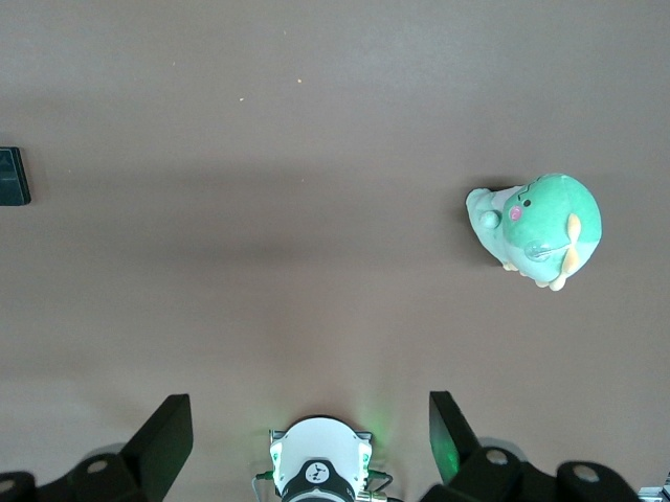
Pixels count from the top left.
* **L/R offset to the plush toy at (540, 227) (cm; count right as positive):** 23.3
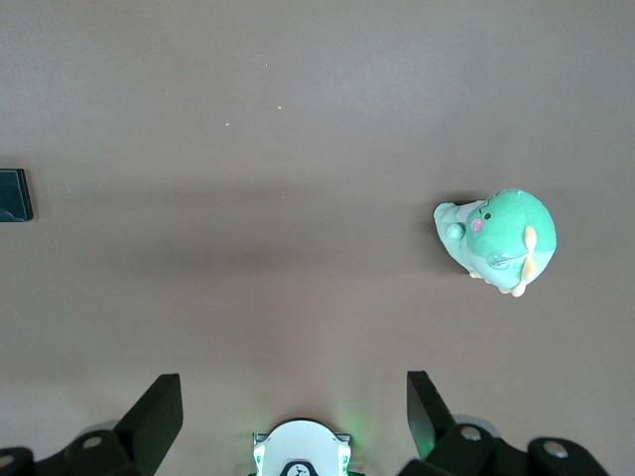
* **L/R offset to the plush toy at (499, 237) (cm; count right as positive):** 22.5
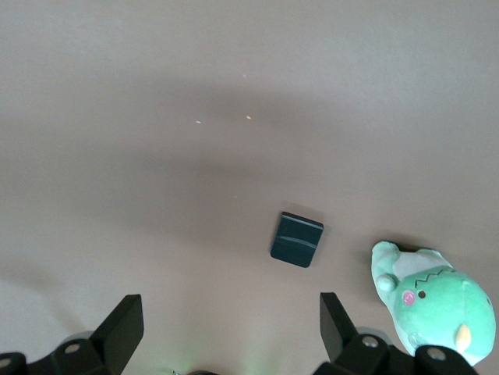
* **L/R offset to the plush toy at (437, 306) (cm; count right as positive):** 21.6
